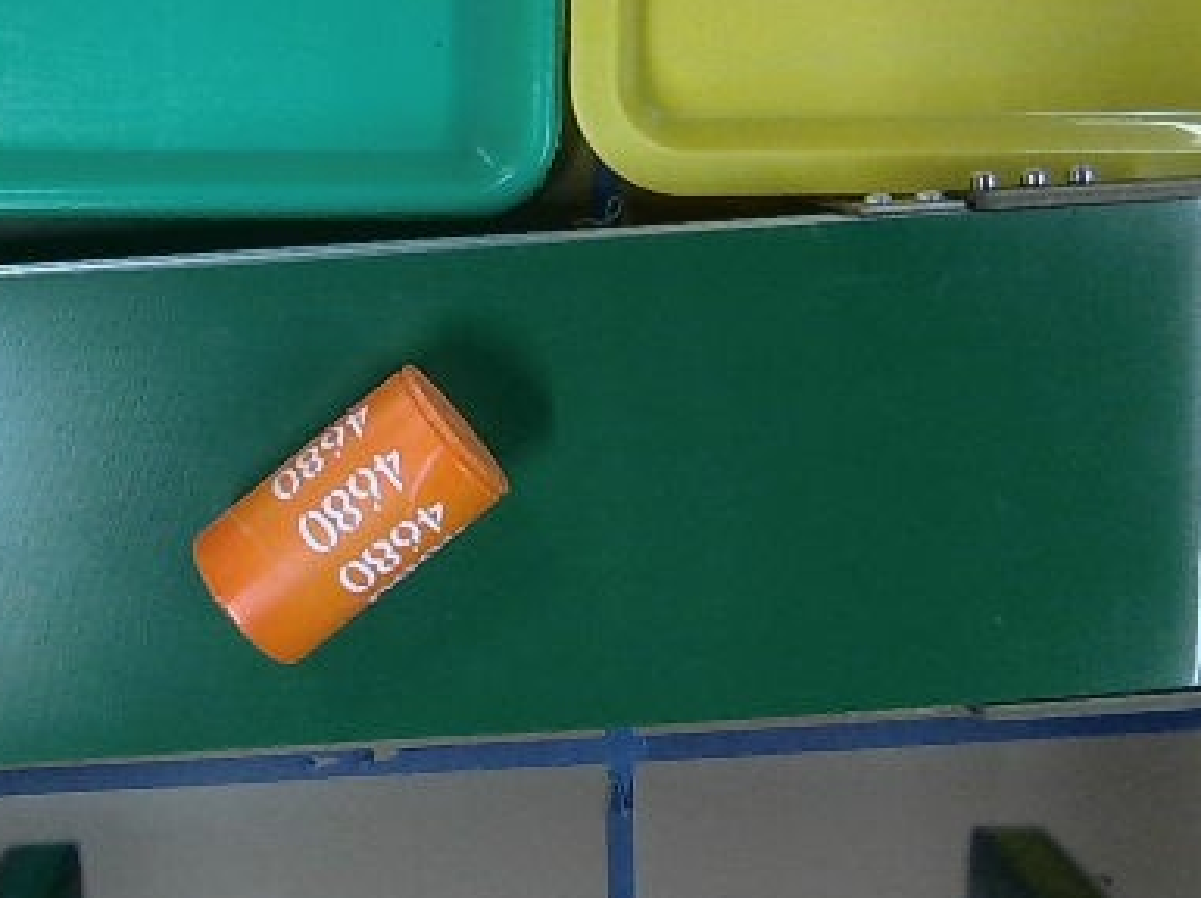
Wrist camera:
[request] With the gripper opened to 2 centimetres, will the orange cylinder at column 397, row 472 fit between the fingers?
[reply] no
[request] How long is it, the orange cylinder at column 397, row 472? (Unit: centimeters) Use a full sentence.
[reply] Judging from the image, the orange cylinder at column 397, row 472 is about 8.5 centimetres long.
